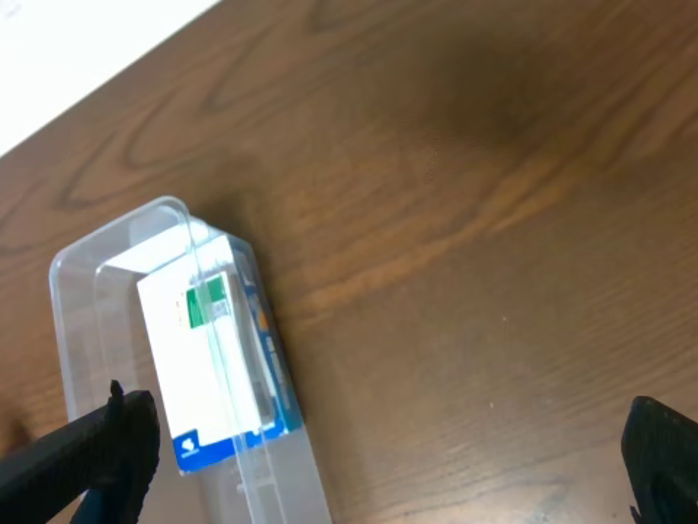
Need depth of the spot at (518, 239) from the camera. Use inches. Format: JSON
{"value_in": 13}

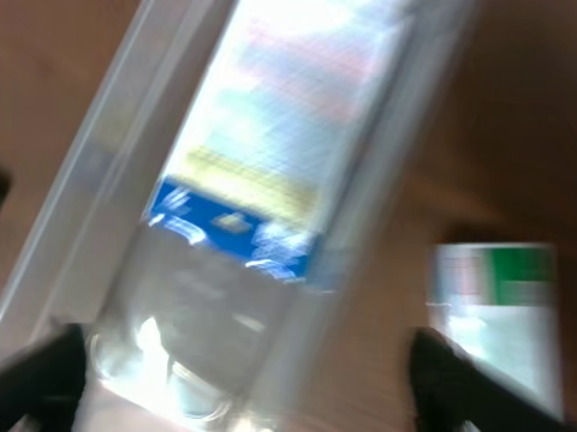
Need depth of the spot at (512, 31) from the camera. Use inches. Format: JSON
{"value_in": 11}

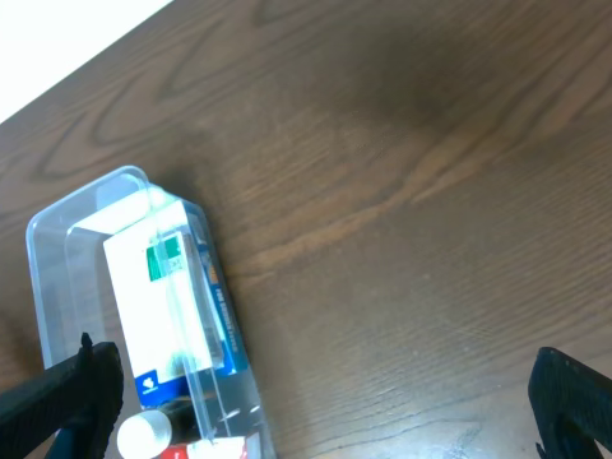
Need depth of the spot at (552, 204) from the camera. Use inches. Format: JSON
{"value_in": 12}

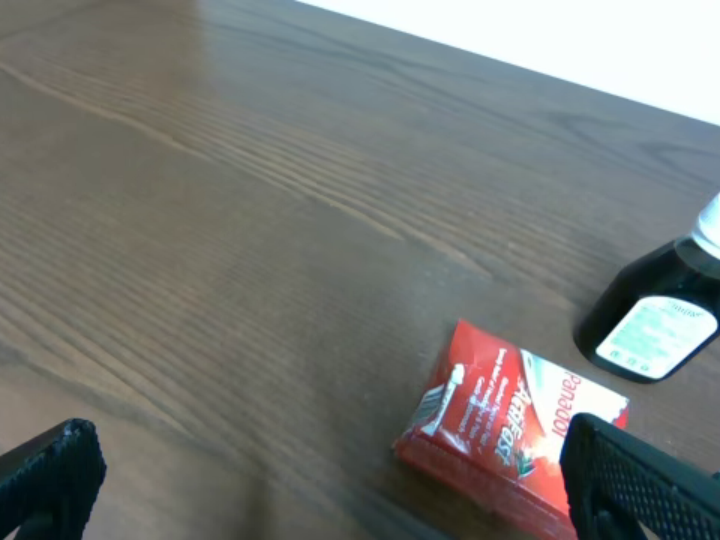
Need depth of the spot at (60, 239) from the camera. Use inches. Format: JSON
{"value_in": 11}

